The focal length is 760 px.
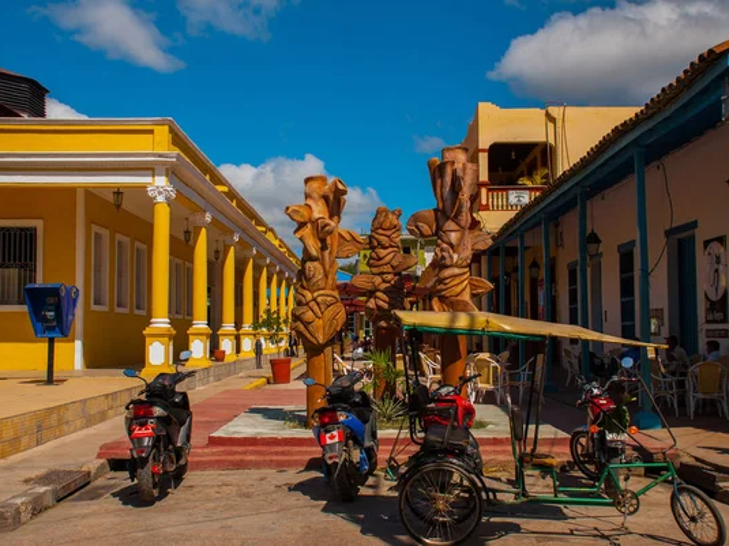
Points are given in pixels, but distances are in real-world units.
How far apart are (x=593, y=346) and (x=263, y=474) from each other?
987 centimetres

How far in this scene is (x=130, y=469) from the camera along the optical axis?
22.0 feet

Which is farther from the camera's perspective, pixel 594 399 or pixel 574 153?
pixel 574 153

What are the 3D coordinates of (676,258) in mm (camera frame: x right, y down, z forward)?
(5370, -258, 12954)

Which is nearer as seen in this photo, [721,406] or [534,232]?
[721,406]

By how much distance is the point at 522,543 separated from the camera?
536 centimetres

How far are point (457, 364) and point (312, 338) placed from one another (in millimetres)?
1823

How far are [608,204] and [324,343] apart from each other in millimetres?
9090

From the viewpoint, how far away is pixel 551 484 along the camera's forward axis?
7.20m

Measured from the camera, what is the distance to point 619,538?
5.47 meters

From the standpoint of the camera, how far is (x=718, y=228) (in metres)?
11.2

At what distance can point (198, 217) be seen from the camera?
18.4 m

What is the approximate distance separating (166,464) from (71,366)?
34.1 ft

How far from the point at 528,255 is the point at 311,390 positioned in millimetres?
15208

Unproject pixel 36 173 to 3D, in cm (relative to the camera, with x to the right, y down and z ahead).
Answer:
(-649, -197, 1515)

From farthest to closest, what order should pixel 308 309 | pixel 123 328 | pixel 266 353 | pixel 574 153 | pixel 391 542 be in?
pixel 266 353, pixel 574 153, pixel 123 328, pixel 308 309, pixel 391 542

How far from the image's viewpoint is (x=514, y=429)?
5.83 metres

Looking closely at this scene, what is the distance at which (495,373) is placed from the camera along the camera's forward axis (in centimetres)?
1275

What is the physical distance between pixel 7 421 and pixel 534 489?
5.73 m

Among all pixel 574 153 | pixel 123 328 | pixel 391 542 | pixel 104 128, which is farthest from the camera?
pixel 574 153

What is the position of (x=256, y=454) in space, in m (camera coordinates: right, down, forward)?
(-1.17, 1.97, 8.28)

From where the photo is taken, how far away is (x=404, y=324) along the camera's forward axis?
5.96m

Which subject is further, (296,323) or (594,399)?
(296,323)
